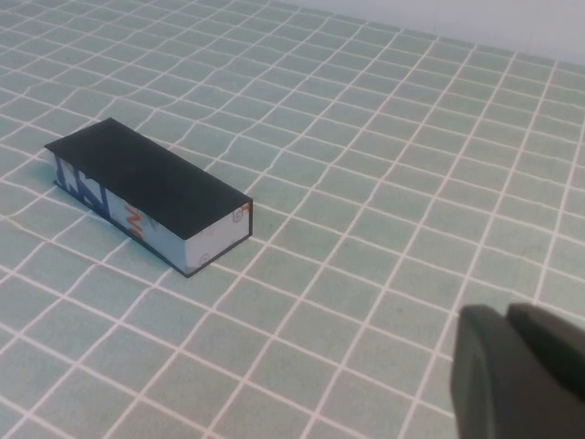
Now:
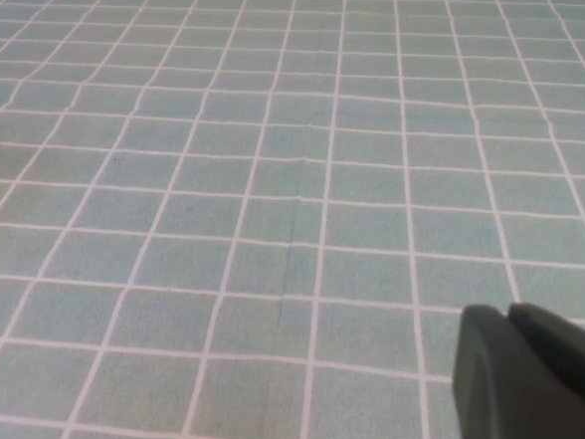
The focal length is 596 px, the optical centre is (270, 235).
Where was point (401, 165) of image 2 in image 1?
out of view
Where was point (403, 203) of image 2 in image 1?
out of view
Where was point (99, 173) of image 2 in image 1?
[332, 254]
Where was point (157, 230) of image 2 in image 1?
[371, 322]
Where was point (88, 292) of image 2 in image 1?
[310, 361]
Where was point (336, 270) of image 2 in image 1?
hidden
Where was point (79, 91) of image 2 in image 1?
[326, 170]
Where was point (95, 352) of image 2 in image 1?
[310, 417]
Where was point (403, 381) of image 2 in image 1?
out of view
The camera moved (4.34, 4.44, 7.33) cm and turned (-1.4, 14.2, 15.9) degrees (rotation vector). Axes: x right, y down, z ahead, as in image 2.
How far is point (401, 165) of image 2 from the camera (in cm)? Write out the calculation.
Match in image 1: out of view, so can't triangulate
Estimated depth ≈ 38.0 cm
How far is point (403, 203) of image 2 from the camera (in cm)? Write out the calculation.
Match in image 1: out of view, so can't triangulate
Estimated depth ≈ 35.1 cm
